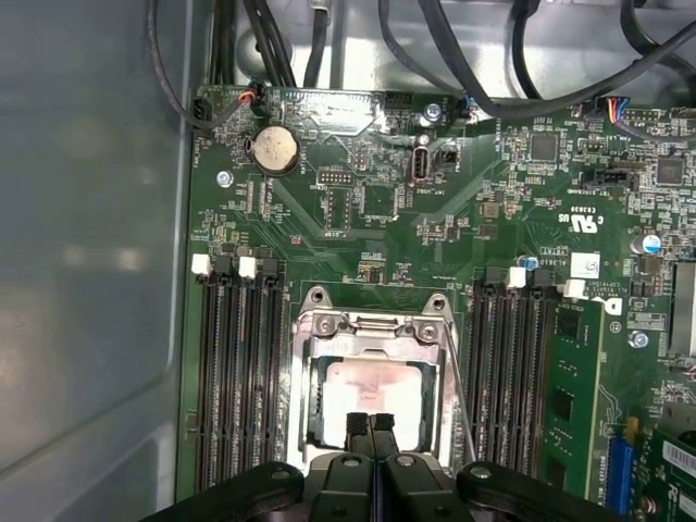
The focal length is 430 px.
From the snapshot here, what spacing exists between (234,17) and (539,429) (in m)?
0.24

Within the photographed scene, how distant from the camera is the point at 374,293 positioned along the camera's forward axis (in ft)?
0.66

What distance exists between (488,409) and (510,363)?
0.076 feet

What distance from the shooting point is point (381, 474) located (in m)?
0.12

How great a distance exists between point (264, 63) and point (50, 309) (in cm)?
15.2

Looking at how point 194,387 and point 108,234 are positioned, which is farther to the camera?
point 194,387

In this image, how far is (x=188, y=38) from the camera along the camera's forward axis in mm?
193

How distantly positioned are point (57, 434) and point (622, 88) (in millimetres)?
267

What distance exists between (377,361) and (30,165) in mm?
144

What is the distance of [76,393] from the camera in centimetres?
13.1

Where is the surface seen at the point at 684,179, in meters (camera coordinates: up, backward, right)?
(0.039, -0.195, 0.155)

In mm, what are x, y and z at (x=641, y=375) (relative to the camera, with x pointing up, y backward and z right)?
(-51, -197, 136)

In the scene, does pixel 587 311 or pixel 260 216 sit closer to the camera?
pixel 587 311

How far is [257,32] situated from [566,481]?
244 mm

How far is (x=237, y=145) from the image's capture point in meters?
0.20

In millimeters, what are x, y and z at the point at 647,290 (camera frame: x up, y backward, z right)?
(-11, -195, 138)

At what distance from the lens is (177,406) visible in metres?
0.20

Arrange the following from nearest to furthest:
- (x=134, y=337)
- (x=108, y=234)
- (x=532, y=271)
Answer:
(x=108, y=234) < (x=134, y=337) < (x=532, y=271)

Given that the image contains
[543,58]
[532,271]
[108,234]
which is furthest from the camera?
[543,58]

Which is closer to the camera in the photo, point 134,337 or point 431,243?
point 134,337

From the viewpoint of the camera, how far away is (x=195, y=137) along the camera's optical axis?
0.20 metres

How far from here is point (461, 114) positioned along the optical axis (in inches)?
7.26

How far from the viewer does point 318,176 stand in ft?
0.66
